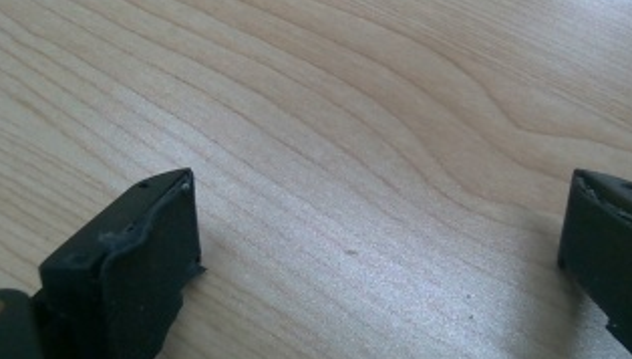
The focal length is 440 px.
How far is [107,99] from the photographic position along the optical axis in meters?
0.126

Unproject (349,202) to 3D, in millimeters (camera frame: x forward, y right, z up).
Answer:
(109, 8, -6)

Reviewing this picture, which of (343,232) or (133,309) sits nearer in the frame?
(133,309)

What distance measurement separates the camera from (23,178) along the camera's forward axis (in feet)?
0.382

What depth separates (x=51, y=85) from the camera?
0.129 metres

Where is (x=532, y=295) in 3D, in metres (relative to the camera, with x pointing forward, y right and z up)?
(0.098, 0.050, -0.026)

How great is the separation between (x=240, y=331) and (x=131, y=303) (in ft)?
0.116

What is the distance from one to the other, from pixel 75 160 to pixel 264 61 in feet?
0.189

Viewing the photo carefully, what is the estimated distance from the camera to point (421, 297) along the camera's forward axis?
0.323ft

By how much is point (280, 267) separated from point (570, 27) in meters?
0.115

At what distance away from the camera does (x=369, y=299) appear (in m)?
0.099

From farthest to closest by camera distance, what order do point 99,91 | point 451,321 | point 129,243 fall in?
point 99,91 → point 451,321 → point 129,243

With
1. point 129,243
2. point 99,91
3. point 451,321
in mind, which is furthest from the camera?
point 99,91

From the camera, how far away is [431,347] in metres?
0.094

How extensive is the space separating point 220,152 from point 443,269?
0.064 metres

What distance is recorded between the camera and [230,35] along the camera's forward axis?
135 mm

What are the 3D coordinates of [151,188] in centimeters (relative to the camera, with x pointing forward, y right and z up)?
(8.1, -2.9, -0.2)

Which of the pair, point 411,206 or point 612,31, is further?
point 612,31

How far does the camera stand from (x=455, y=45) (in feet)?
0.426

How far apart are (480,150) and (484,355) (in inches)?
2.01

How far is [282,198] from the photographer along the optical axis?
0.110 metres

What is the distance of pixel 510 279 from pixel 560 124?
4.8 centimetres

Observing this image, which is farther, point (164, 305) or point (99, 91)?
point (99, 91)
